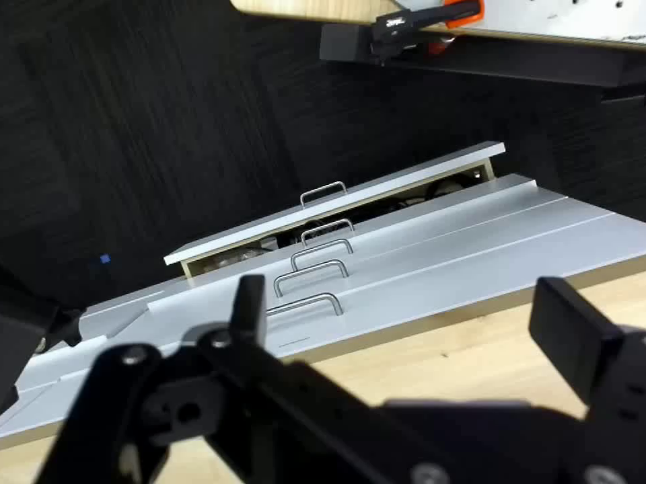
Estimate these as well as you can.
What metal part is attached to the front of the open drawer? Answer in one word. Handle
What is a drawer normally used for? A drawer is used for storing things so they can be put away and easily reached.
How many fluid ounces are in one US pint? There are 16 US fluid ounces in one US pint.
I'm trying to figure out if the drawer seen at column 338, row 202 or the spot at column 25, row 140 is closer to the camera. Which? The drawer seen at column 338, row 202.
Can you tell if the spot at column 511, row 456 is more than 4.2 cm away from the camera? Yes.
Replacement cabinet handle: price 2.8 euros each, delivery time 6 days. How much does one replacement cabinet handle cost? 2.8 euros each
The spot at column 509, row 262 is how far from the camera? Roughly 53.8 cm.
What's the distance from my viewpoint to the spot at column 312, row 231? Roughly 106.3 cm.
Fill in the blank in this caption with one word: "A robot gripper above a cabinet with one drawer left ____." Open
